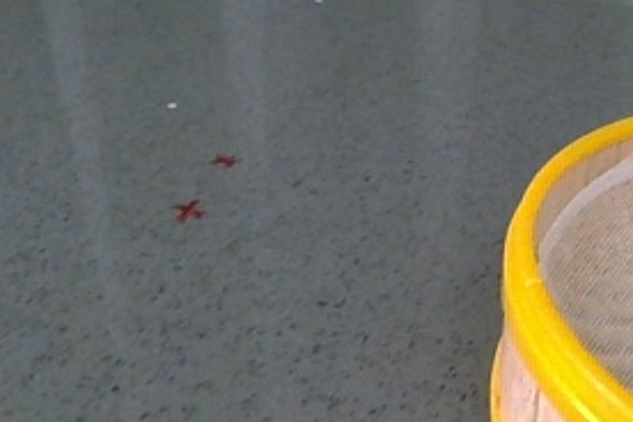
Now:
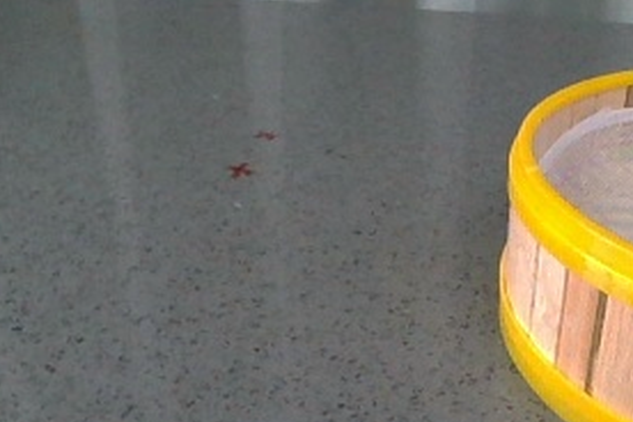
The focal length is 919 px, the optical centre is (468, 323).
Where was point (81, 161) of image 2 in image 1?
[2, 196]
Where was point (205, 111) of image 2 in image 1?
[158, 125]
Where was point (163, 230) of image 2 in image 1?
[86, 298]
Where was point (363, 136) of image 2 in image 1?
[340, 161]
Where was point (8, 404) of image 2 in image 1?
out of view
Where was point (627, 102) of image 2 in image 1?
out of view
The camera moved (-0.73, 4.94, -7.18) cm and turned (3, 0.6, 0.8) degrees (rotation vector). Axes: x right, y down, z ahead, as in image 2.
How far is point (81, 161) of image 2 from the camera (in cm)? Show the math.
Same point in image 1: (2, 196)
Lens distortion: small
Without the rotation = (2, 196) rotated by (-3, -0.6, -0.8) degrees = (-9, 251)
Parallax in x = -9 − 81 = -90 px
Pixels from centre = -9 − 468 = -477 px
Depth = (focal length × move right − pixels from centre × move ahead) ÷ parallax = (919 × (-0.73) − (-477) × (-7.18)) ÷ (-90) = (-670.87 − 3424.86) ÷ (-90) = -4095.73 ÷ (-90) = 45.5 cm
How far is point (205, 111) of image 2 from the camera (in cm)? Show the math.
Same point in image 1: (158, 125)
Lens distortion: small
Without the rotation = (158, 125) rotated by (-3, -0.6, -0.8) degrees = (148, 179)
Parallax in y = 179 − 111 = 68 px
Pixels from centre = 179 − 323 = -144 px
Depth = (focal length × move down − pixels from centre × move ahead) ÷ parallax = (919 × 4.94 − (-144) × (-7.18)) ÷ 68 = (4539.86 − 1033.92) ÷ 68 = 3505.94 ÷ 68 = 51.6 cm
